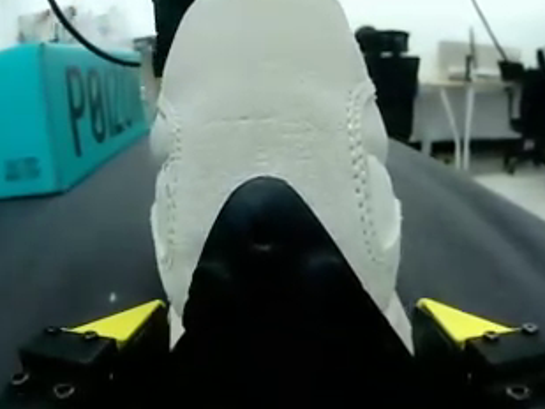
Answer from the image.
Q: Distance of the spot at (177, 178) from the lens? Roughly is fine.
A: The spot at (177, 178) sits about 9 centimetres away.
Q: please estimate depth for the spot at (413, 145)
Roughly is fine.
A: The spot at (413, 145) sits about 343 centimetres away.
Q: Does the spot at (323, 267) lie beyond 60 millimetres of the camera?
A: yep
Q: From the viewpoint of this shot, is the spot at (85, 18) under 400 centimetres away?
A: yep
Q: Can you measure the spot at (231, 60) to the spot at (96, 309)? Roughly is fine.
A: About 14 centimetres.
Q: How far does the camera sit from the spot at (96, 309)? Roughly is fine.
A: Depth: 16 centimetres.
